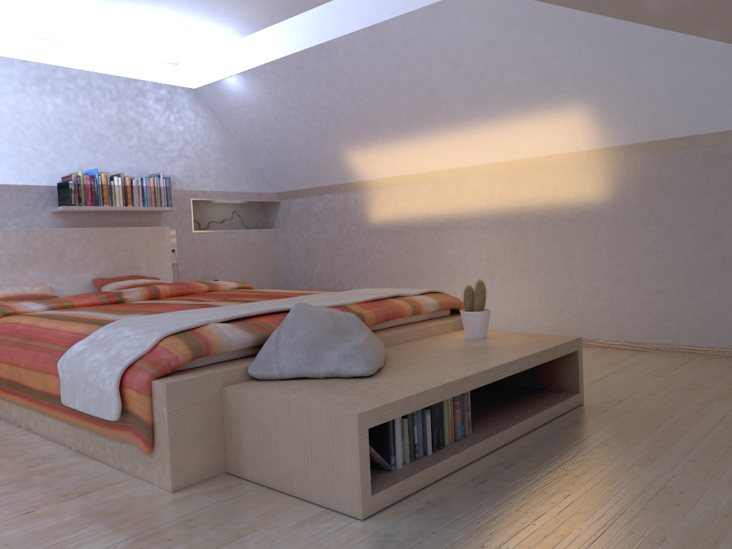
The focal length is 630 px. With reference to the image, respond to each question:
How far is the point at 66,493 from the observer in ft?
6.86

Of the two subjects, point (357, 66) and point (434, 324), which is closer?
point (434, 324)

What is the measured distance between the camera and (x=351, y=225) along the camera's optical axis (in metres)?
5.70

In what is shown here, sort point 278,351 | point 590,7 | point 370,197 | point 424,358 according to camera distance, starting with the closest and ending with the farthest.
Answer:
point 278,351 → point 424,358 → point 590,7 → point 370,197

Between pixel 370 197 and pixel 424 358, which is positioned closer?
pixel 424 358

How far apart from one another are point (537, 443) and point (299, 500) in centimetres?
94

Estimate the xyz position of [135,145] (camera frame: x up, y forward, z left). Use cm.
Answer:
(105, 518, 188)

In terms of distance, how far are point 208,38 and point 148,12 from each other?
0.65 metres

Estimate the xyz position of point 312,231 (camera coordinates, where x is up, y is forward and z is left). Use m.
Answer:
(0.41, 6.05, 0.51)

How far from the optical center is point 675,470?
204 centimetres

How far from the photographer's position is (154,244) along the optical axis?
5.19m

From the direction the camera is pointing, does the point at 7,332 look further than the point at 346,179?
No

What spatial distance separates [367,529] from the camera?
5.67 ft

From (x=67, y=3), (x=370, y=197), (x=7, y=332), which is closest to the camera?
(x=7, y=332)

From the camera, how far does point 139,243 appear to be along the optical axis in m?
5.10

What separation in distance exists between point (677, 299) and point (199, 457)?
3.07 metres

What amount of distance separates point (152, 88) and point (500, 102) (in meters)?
2.93

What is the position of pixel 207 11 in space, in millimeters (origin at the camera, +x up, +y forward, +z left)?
(1770, 4260, 1064)

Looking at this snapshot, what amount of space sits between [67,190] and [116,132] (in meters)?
0.72

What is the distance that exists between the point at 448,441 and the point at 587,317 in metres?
2.40

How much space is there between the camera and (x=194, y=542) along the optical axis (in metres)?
1.70

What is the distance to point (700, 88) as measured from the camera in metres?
3.48

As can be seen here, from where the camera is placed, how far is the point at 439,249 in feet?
16.6
